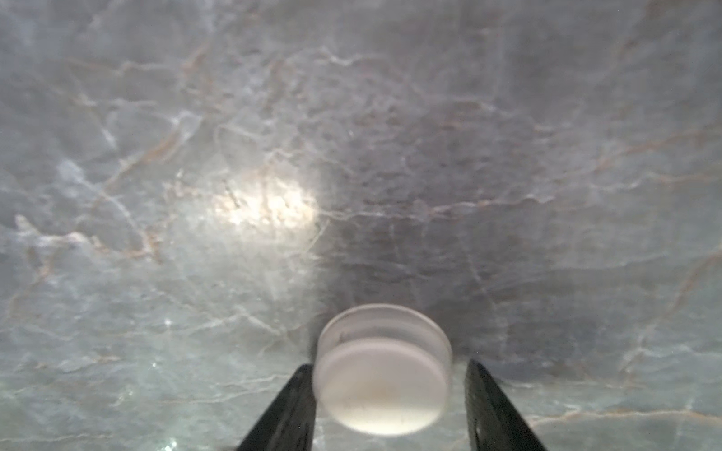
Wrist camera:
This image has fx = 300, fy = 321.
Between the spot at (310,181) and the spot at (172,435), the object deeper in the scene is the spot at (172,435).
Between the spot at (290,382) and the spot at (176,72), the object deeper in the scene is the spot at (290,382).
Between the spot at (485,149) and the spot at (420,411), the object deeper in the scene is the spot at (420,411).
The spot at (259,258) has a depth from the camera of 8.3 cm.
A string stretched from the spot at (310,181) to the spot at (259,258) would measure 2.6 cm.
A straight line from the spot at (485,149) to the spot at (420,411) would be 6.8 cm long.
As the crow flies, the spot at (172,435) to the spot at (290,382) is 8.2 cm.
